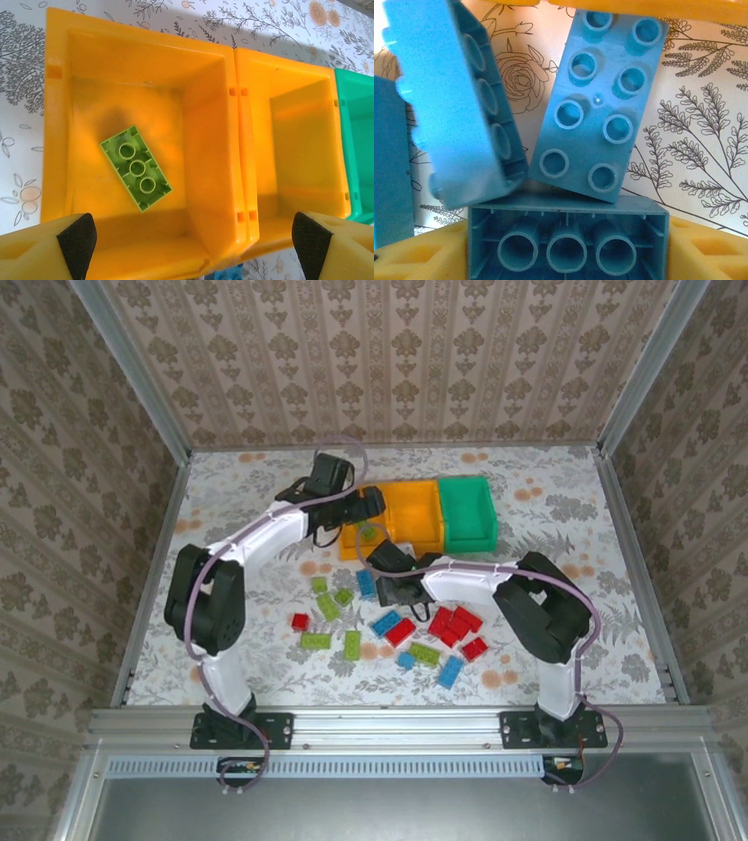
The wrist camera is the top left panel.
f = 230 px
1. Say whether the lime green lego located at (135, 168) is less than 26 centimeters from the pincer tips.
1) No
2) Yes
2
